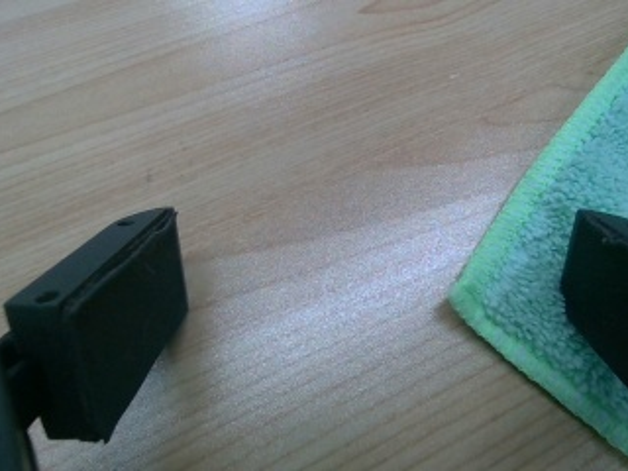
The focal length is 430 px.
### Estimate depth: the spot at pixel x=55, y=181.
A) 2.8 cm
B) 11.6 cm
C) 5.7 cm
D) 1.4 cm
B

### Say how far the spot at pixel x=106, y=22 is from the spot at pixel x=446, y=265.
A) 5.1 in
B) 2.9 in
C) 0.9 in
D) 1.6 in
A

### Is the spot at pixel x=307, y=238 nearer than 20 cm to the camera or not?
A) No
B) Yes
B

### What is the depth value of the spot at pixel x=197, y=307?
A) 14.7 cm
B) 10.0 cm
B

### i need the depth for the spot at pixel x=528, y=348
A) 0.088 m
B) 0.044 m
A

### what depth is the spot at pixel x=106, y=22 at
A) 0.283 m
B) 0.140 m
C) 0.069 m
B

